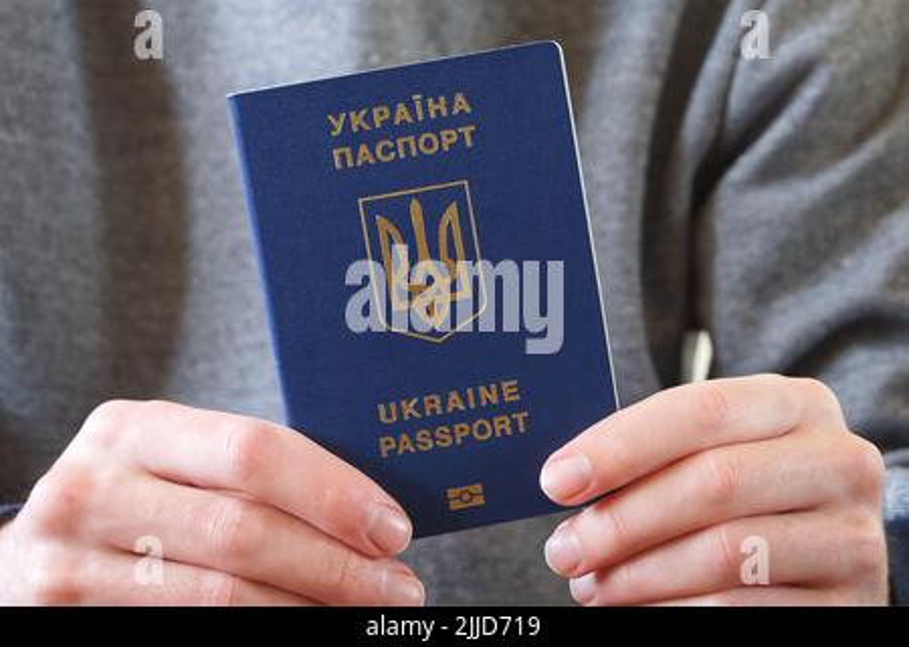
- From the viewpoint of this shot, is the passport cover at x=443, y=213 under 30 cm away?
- Nope.
